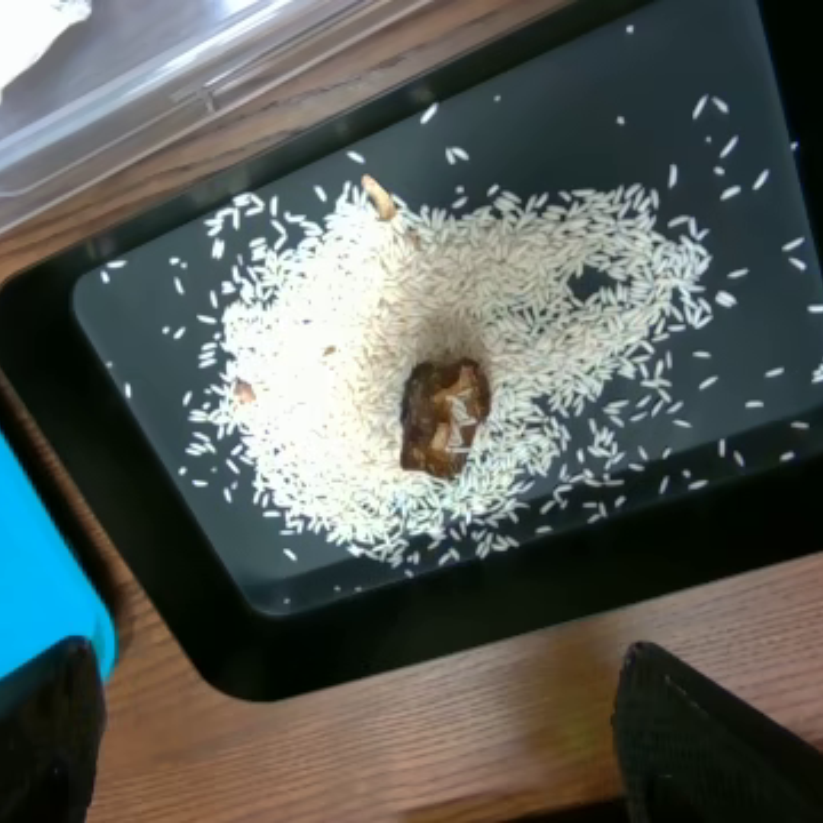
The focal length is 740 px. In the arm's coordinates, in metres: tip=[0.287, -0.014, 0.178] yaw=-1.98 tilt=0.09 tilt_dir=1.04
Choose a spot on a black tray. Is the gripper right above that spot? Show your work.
Black tray: pixel (286, 627)
Where the gripper would land: (403, 299)
Gap right in the image ≈ -0.046 m
Gap up in the image ≈ -0.148 m
Image right, in the arm's axes = (cos(yaw), sin(yaw)) = (cos(-1.98), sin(-1.98)) = (-0.398, -0.917)
Image up, in the arm's axes = (-sin(yaw), cos(yaw)) = (0.917, -0.398)
Move = gap right × image right + gap up × image up = -0.046 × (-0.398, -0.917) + (-0.148) × (0.917, -0.398) = (-0.117, 0.101) m
Goal = tip + move = (0.287, -0.014) + (-0.117, 0.101) = (0.170, 0.087) m
Distance to move = √((-0.117)² + 0.101²) = 0.155 m
Lined up (within 0.02 m)? 0.155 ≥ 0.02, so no
